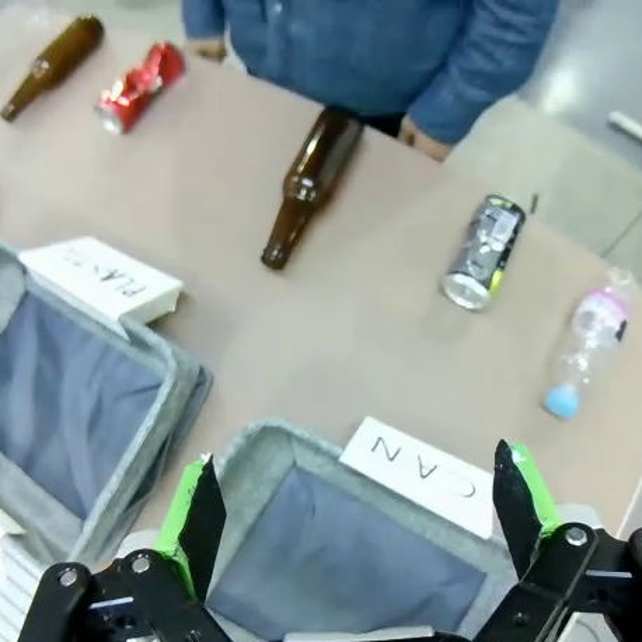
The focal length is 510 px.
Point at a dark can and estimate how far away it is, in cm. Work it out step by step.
Pixel: (484, 253)
Endpoints: (463, 242), (507, 264)
Apparent size = √((507 − 463)² + (264 − 242)²) = 49 px
True size ≈ 4.8 cm
Distance from the camera = focal length × true size ÷ apparent size = 510 × 4.8 ÷ 49 = 50.0 cm
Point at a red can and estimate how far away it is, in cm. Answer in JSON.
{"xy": [140, 84], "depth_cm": 52.9}
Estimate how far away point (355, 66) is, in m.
0.554
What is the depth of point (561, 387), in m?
0.461
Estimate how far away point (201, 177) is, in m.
0.538
